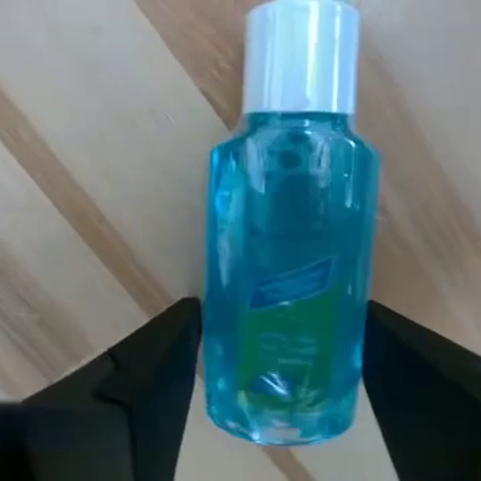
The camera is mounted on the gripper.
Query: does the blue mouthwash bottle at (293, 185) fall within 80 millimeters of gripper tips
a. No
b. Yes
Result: b.
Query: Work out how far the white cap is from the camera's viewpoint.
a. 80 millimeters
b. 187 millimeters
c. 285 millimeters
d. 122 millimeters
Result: a.
